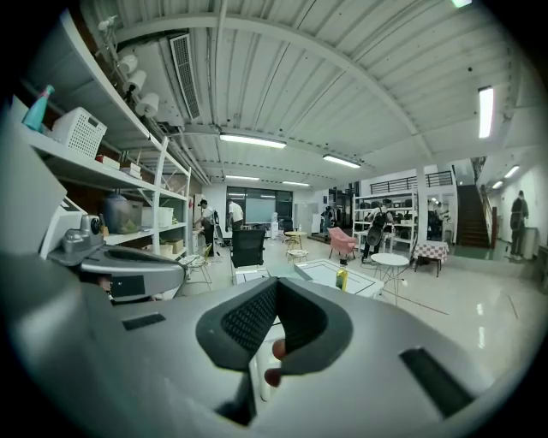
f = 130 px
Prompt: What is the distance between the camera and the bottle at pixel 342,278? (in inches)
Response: 21.1 in

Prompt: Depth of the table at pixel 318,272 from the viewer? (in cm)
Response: 86.8 cm

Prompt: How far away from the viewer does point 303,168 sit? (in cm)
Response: 436.8 cm

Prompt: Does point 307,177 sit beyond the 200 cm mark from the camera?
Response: yes

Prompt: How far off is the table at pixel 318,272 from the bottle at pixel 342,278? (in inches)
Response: 13.9 in

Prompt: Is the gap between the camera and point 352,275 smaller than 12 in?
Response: no

